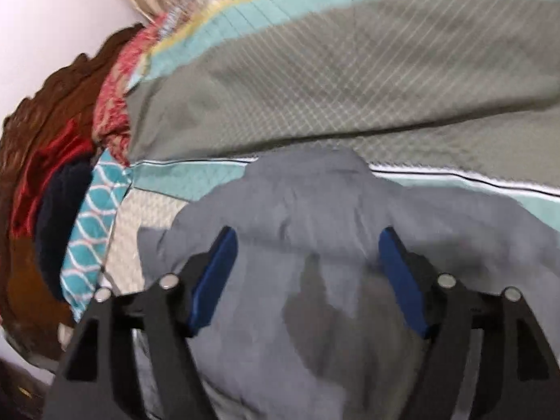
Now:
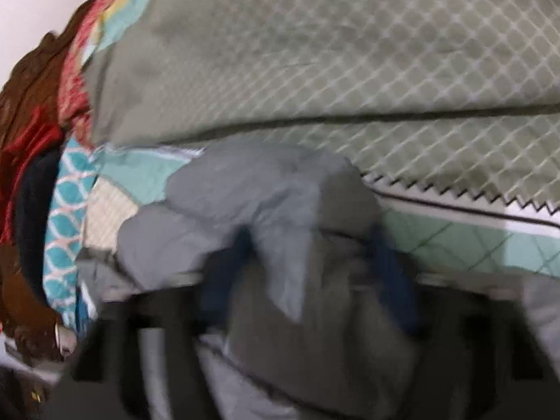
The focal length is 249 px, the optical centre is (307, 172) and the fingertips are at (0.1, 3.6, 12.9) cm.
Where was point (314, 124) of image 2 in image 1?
[328, 138]
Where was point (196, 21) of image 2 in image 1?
[255, 74]
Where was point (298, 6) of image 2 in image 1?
[322, 76]
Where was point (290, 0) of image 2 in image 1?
[317, 72]
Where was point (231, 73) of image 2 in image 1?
[279, 109]
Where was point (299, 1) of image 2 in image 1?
[322, 73]
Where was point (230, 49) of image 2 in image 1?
[280, 95]
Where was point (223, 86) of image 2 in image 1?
[275, 116]
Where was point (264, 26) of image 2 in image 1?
[302, 85]
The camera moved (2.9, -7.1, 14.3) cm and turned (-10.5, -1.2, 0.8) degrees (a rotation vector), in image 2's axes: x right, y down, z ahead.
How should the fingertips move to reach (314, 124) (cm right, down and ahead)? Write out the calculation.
Match in image 1: (328, 138)
Lens distortion: small
With the camera's turn undone = (328, 138) rotated by (10.5, 1.2, -0.8) degrees = (333, 89)
Disparity in y = 89 - 124 = -35 px
Pixels from centre = 89 - 172 = -83 px
Depth = (focal length * move down - pixels from centre * move ahead) / disparity = (249 * (-7.1) - (-83) * 14.3) / (-35) = (-1767.9 - (-1186.9)) / (-35) = -581 / (-35) = 16.6 cm
Right of the camera = (x - centre x) * depth / focal length = (314 - 307) * 16.6 / 249 = 0.5 cm
Down from the camera = (y - centre y) * depth / focal length = (124 - 172) * 16.6 / 249 = -3.2 cm
Offset = (right, down, depth) - fingertips = (0.5, -3.2, 16.6) - (0.1, 3.6, 12.9) = (0.4, -6.8, 3.7) cm
Between the fingers? no
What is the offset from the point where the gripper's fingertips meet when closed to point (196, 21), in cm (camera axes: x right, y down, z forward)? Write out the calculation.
Match in image 1: (255, 74)
Lens distortion: too large to triangulate
Estimated depth ≈ 19.2 cm
Right of the camera ≈ -10.8 cm
Down from the camera ≈ -14.7 cm
Offset = (right, down, depth) - fingertips = (-10.8, -14.7, 19.2) - (0.1, 3.6, 12.9) = (-10.9, -18.3, 6.3) cm
Between the fingers? no
